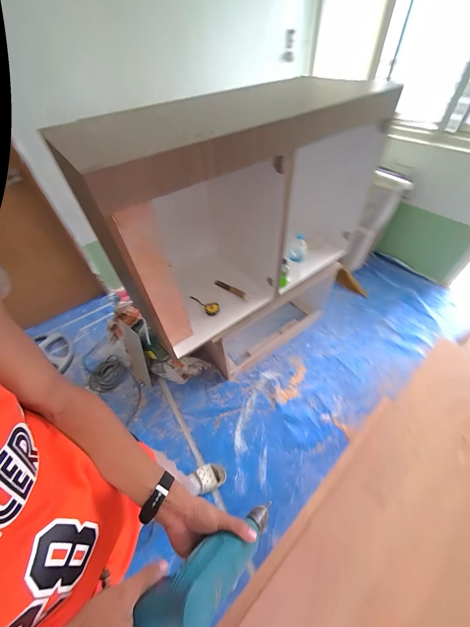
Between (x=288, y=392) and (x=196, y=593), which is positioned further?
(x=288, y=392)

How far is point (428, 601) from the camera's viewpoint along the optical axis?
1.856 feet

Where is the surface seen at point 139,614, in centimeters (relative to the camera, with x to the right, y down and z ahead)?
(-11.9, 37.6, 30.1)

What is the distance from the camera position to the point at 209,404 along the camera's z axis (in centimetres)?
147.5

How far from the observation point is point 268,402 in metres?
1.433

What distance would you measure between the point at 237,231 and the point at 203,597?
3.901 feet

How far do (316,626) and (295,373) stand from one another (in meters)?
1.086

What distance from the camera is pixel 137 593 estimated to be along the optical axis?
0.995 feet

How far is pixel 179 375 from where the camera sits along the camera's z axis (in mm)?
1437

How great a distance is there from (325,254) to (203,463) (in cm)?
139.4

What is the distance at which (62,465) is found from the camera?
34.0cm

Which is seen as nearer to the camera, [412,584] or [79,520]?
[79,520]

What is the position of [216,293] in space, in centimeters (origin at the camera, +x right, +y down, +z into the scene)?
(-10.4, -10.9, 132.7)

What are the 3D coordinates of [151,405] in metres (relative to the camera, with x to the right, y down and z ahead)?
(-0.519, 0.574, 1.504)

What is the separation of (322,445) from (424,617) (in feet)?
2.403

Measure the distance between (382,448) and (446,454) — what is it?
15.6cm

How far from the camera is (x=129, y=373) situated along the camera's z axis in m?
1.615

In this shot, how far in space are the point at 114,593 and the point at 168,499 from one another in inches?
4.18

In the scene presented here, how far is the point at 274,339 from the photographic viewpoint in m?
1.725

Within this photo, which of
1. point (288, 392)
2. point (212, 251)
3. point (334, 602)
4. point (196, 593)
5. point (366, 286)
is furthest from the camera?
point (366, 286)

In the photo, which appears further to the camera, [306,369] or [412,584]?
[306,369]

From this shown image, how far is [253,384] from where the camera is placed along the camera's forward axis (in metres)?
1.529

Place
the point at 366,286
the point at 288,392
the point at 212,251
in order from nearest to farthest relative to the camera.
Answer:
the point at 212,251
the point at 288,392
the point at 366,286
